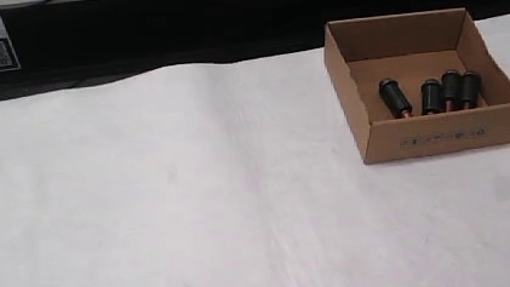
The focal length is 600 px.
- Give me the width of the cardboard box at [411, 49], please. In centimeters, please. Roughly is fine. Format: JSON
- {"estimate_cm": 16}
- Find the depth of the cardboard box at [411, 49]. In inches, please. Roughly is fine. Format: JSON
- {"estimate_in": 26}
